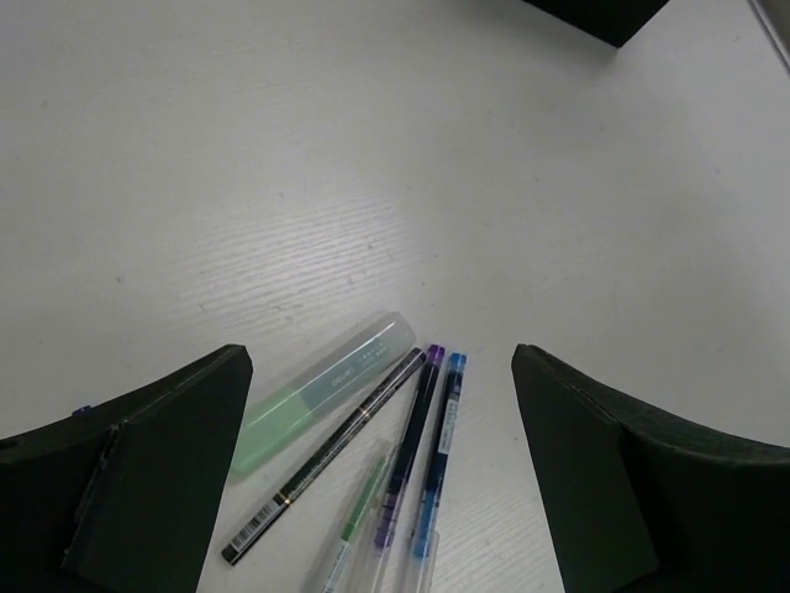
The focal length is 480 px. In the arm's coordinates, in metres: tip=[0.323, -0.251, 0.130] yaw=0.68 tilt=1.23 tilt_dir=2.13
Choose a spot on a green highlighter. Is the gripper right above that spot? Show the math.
Green highlighter: at (273, 423)
Going straight down, the gripper lands at: (316, 400)
Gap right in the image ~ -0.021 m
Gap up in the image ~ -0.012 m
Image right, in the arm's axes = (cos(yaw), sin(yaw)) = (cos(0.68), sin(0.68)) = (0.778, 0.629)
Image up, in the arm's axes = (-sin(yaw), cos(yaw)) = (-0.629, 0.778)
Move = gap right * image right + gap up * image up = -0.021 * (0.778, 0.629) + (-0.012) * (-0.629, 0.778) = (-0.009, -0.023) m
Goal = tip + move = (0.323, -0.251) + (-0.009, -0.023) = (0.314, -0.274) m
Distance to move = sqrt((-0.009)**2 + (-0.023)**2) = 0.025 m
Lined up (within 0.02 m)? 0.025 >= 0.02, so no
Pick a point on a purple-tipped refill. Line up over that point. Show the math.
Purple-tipped refill: at (407, 451)
Going straight down, the gripper lands at: (316, 400)
Gap right in the image ~ 0.050 m
Gap up in the image ~ -0.026 m
Image right, in the arm's axes = (cos(yaw), sin(yaw)) = (cos(0.68), sin(0.68)) = (0.778, 0.629)
Image up, in the arm's axes = (-sin(yaw), cos(yaw)) = (-0.629, 0.778)
Move = gap right * image right + gap up * image up = 0.050 * (0.778, 0.629) + (-0.026) * (-0.629, 0.778) = (0.055, 0.011) m
Goal = tip + move = (0.323, -0.251) + (0.055, 0.011) = (0.378, -0.240) m
Distance to move = sqrt(0.055**2 + 0.011**2) = 0.056 m
Lined up to begin with (within 0.02 m)? 0.056 >= 0.02, so no
